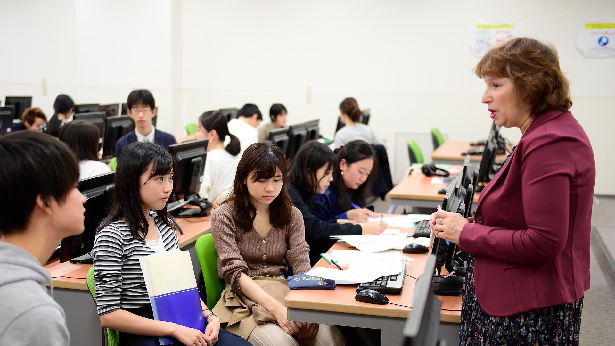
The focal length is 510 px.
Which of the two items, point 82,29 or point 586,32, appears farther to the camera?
point 82,29

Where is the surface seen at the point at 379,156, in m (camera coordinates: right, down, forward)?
(0.74, -0.17, 5.27)

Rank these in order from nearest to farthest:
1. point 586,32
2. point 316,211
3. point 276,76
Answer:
point 316,211 < point 586,32 < point 276,76

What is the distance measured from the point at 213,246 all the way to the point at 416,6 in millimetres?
5859

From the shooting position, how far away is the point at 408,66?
23.8 ft

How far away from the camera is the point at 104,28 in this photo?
784 centimetres

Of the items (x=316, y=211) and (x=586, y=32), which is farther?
(x=586, y=32)

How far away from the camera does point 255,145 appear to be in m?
2.22

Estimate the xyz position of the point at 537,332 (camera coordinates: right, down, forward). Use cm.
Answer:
(61, 42, 136)

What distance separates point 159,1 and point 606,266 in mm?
6596

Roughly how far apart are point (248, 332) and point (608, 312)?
8.95 feet

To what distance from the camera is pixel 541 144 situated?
1.27 m

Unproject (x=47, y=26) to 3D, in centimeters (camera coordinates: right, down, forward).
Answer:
(-424, -240, 838)

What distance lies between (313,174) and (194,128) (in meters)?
4.68

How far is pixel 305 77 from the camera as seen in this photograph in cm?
766

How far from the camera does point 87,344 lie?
2.11 meters

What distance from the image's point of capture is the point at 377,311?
5.75 feet

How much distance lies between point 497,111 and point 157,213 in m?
1.27

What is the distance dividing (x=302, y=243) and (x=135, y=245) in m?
0.78

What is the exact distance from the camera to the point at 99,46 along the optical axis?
792 cm

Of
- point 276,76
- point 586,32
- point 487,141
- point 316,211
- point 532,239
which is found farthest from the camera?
point 276,76

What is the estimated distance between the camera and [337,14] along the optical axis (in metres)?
7.38
